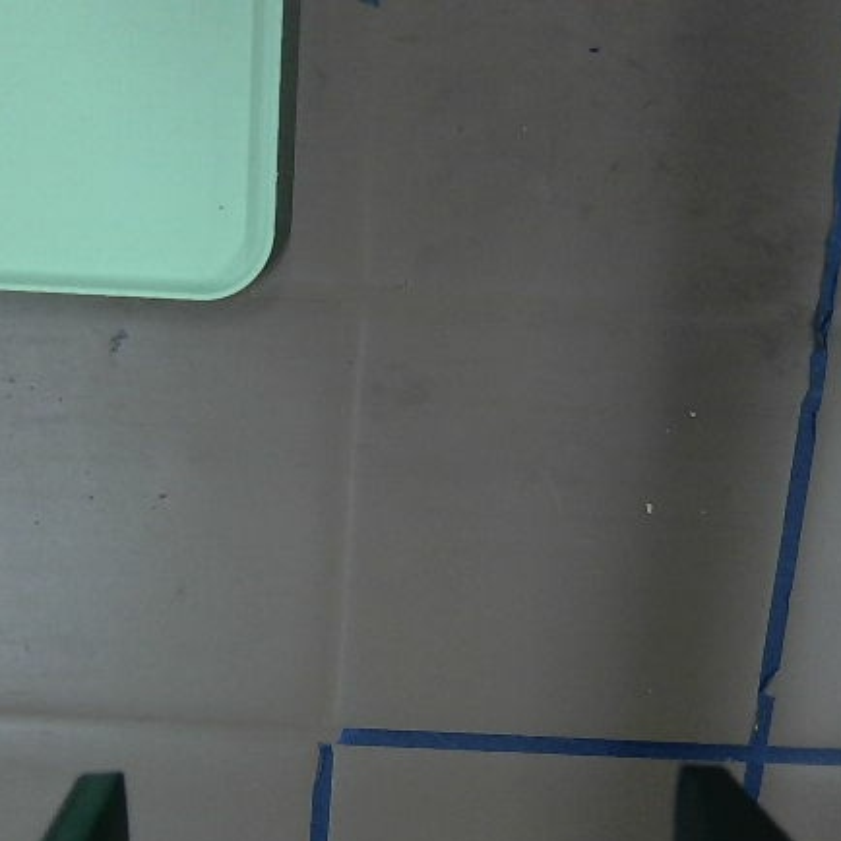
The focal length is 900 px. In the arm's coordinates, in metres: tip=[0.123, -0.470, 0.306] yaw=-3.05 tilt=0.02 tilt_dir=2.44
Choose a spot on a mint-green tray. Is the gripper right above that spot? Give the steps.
Mint-green tray: at (82, 146)
Spot straight below the gripper: (350, 510)
Gap right in the picture ~ -0.125 m
Gap up in the picture ~ 0.181 m
Picture right, in the arm's axes = (cos(yaw), sin(yaw)) = (cos(-3.05), sin(-3.05)) = (-0.996, -0.091)
Picture up, in the arm's axes = (-sin(yaw), cos(yaw)) = (0.091, -0.996)
Move = gap right * picture right + gap up * picture up = -0.125 * (-0.996, -0.091) + 0.181 * (0.091, -0.996) = (0.141, -0.169) m
Target = tip + move = (0.123, -0.470) + (0.141, -0.169) = (0.264, -0.639) m
Distance to move = sqrt(0.141**2 + (-0.169)**2) = 0.220 m
Lined up (within 0.02 m)? 0.220 >= 0.02, so no
